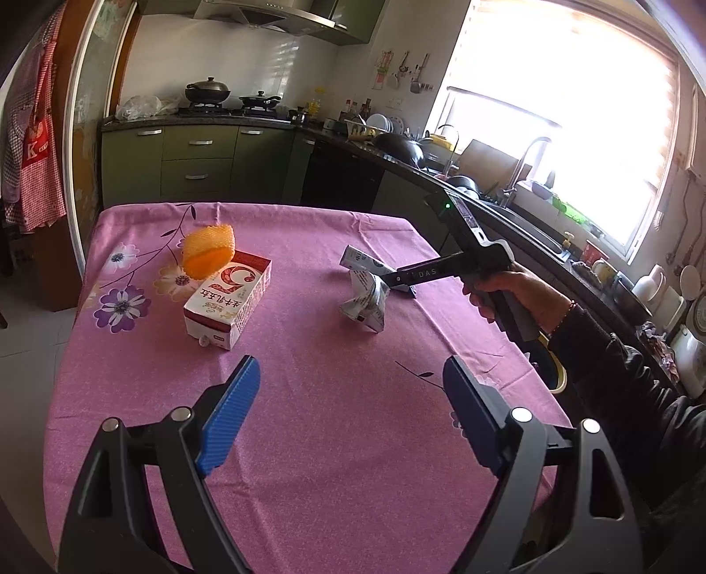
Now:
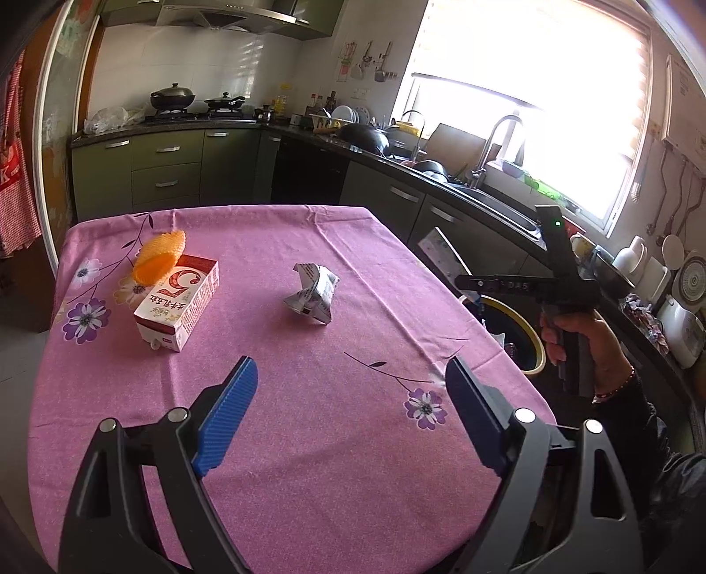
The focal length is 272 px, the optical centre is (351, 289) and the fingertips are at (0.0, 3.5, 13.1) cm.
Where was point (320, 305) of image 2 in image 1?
[374, 313]
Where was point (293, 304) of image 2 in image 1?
[348, 311]
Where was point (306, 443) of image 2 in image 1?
[362, 449]
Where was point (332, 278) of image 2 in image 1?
[384, 288]
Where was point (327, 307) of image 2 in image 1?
[381, 315]
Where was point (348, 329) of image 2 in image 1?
[398, 339]
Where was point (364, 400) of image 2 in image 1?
[415, 408]
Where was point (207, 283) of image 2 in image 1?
[261, 282]
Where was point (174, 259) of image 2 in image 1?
[231, 254]
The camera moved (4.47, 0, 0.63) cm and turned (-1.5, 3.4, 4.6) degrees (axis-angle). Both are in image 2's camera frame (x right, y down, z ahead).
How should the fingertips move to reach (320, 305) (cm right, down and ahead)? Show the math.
Same point in image 1: (374, 313)
Lens distortion: small
Corrected for the turn = (374, 313) rotated by (1.5, -3.4, -4.6) degrees = (359, 305)
Parallax in x = 359 − 320 = 39 px
Pixels from centre = 359 − 351 = 8 px
Depth = (focal length × move right − pixels from centre × move ahead) / parallax = (272 × 4.47 − 8 × 0.63) / 39 = (1215.84 − 5.04) / 39 = 1210.8 / 39 = 31.0 cm
Right of the camera = (x − centre x) × depth / focal length = (320 − 351) × 31.0 / 272 = -3.5 cm
Down from the camera = (y − centre y) × depth / focal length = (305 − 289) × 31.0 / 272 = 1.8 cm
From the fingertips = (right, down, depth) − fingertips = (-3.5, 1.8, 31.0) − (0.0, 3.5, 13.1) = (-3.5, -1.7, 17.9) cm
Is that point where the fingertips would close? no
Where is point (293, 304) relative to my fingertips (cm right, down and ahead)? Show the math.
Same point in image 1: (348, 311)
Lens distortion: small
Corrected for the turn = (348, 311) rotated by (1.5, -3.4, -4.6) degrees = (333, 305)
Parallax in x = 333 − 293 = 40 px
Pixels from centre = 333 − 351 = -18 px
Depth = (focal length × move right − pixels from centre × move ahead) / parallax = (272 × 4.47 − (-18) × 0.63) / 40 = (1215.84 − (-11.34)) / 40 = 1227.18 / 40 = 30.7 cm
Right of the camera = (x − centre x) × depth / focal length = (293 − 351) × 30.7 / 272 = -6.5 cm
Down from the camera = (y − centre y) × depth / focal length = (304 − 289) × 30.7 / 272 = 1.7 cm
From the fingertips = (right, down, depth) − fingertips = (-6.5, 1.7, 30.7) − (0.0, 3.5, 13.1) = (-6.5, -1.8, 17.6) cm
Is that point where the fingertips would close? no
